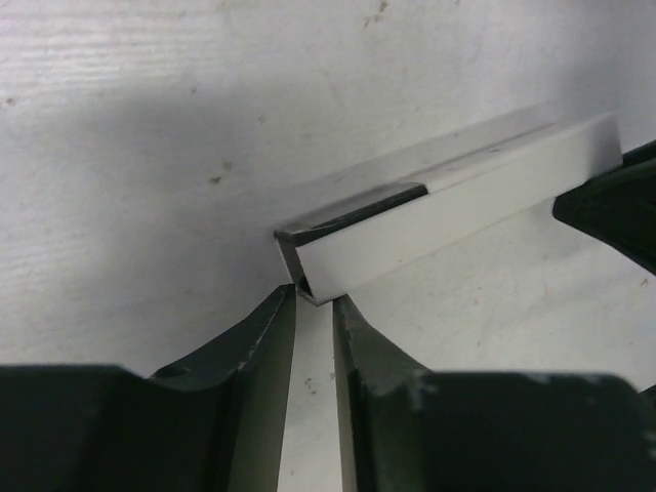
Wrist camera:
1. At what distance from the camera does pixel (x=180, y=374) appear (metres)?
approximately 0.071m
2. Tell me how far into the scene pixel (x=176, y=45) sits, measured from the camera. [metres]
approximately 0.119m
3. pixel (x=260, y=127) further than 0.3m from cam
no
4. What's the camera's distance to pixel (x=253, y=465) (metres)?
approximately 0.077m
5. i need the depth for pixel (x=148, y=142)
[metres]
approximately 0.124m
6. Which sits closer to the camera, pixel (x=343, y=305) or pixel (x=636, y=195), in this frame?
pixel (x=343, y=305)
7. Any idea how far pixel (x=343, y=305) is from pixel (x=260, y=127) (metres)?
approximately 0.066m
